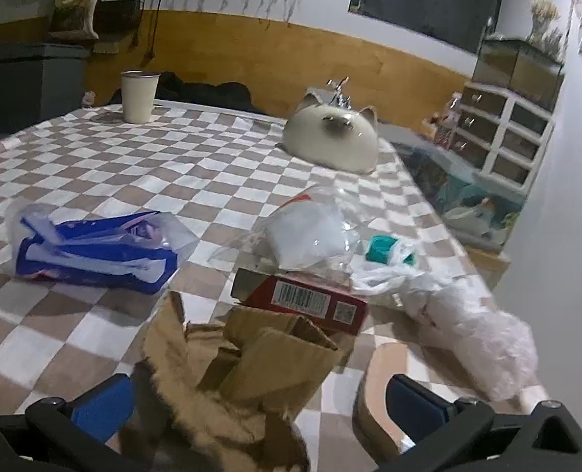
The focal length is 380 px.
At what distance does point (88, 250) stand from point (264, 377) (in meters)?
0.147

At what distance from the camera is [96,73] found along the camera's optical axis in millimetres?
1523

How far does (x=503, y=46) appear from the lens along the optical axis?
3.422 feet

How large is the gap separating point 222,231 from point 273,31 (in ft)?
4.649

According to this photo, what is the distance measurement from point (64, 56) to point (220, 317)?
5.275ft

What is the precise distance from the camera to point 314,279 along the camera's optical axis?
0.262 metres

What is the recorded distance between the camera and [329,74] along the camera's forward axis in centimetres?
154.2

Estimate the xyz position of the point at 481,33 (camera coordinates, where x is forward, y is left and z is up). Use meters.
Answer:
(1.451, -0.901, 0.983)

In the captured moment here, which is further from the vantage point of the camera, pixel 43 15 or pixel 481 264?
pixel 43 15

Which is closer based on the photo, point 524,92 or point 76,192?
point 76,192

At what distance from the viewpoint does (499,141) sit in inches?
41.88

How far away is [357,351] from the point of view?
0.250 m

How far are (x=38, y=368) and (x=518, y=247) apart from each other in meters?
1.354

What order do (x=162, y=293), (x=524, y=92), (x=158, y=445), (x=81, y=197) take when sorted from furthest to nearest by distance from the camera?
1. (x=524, y=92)
2. (x=81, y=197)
3. (x=162, y=293)
4. (x=158, y=445)

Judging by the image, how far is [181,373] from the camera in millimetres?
173

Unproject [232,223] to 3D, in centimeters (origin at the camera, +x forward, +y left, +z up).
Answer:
(38.5, 6.0, 1.4)

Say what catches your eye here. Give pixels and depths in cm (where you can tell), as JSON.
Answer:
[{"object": "white plastic bag", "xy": [480, 334], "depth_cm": 23.3}, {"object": "blue plastic pack", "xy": [92, 253], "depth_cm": 22.3}, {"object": "torn brown cardboard box", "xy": [255, 370], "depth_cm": 15.4}, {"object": "white cup", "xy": [140, 97], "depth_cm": 69.2}, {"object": "red carton", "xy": [302, 299], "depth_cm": 24.0}, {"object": "clear bag", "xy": [306, 233]}]

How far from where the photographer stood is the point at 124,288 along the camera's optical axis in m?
0.249
